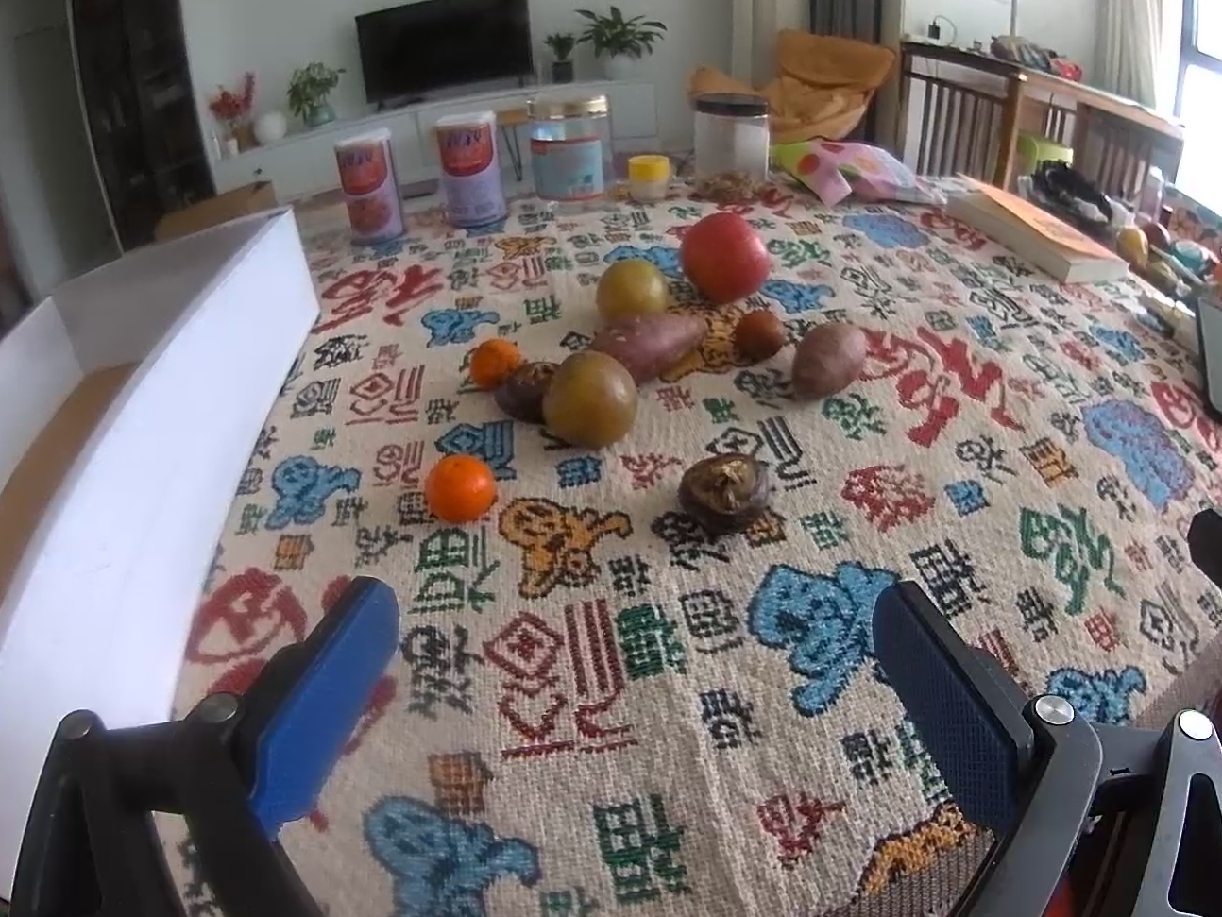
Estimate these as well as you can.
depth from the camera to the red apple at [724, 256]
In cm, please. 39.0
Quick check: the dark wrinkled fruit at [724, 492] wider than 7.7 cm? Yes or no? no
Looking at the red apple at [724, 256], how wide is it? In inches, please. 2.4
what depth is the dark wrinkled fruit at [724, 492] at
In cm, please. 24.5
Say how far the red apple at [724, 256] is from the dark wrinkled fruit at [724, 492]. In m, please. 0.206
